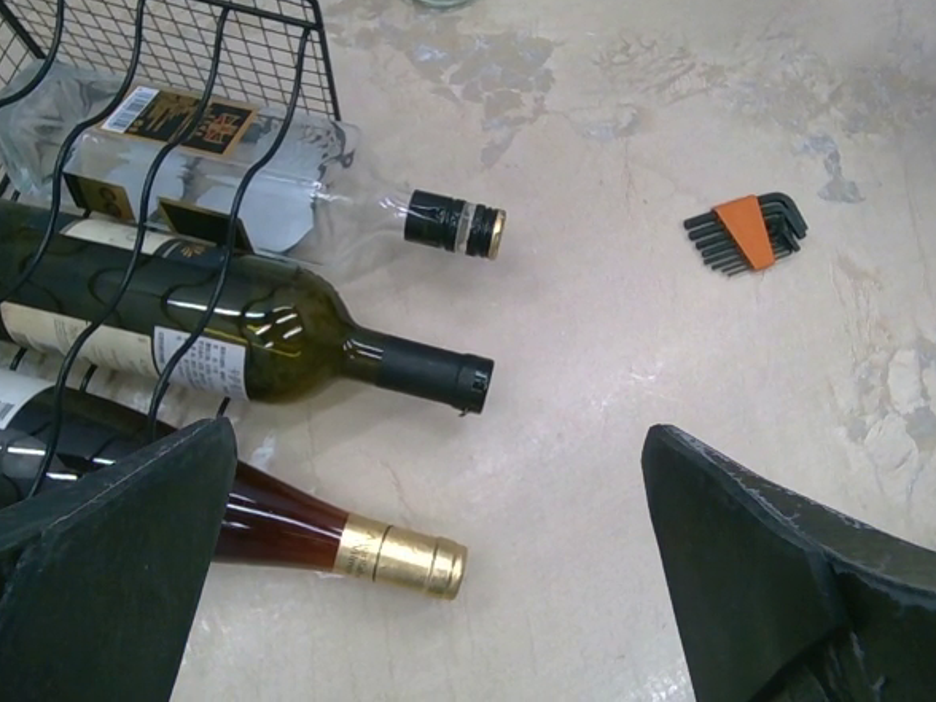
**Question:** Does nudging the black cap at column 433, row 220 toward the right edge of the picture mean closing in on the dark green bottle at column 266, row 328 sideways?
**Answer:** no

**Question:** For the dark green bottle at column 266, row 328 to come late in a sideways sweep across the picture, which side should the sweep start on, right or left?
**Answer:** right

